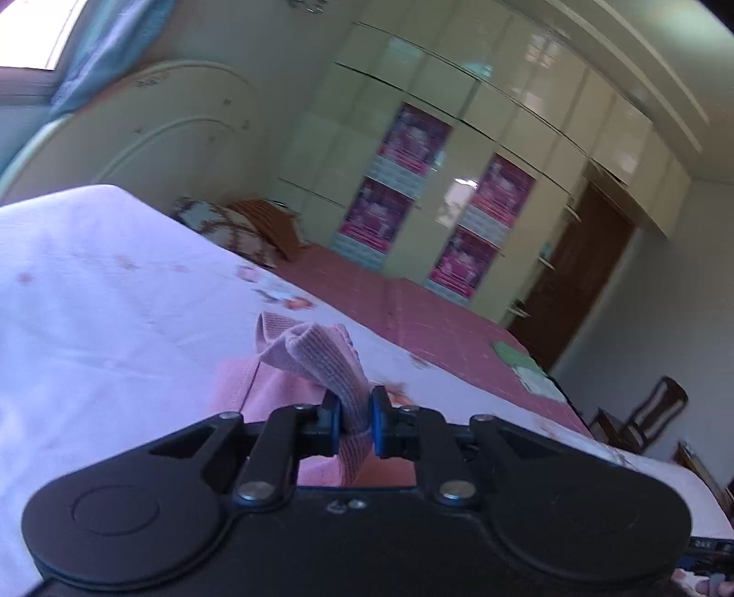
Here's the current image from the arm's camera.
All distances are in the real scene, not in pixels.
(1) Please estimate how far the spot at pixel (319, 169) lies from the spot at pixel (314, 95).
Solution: About 0.53 m.
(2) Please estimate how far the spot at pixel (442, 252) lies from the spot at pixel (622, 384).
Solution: About 2.00 m.
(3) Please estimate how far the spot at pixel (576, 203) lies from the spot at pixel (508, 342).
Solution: About 1.74 m.
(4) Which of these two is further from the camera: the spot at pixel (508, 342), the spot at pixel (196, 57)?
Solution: The spot at pixel (508, 342).
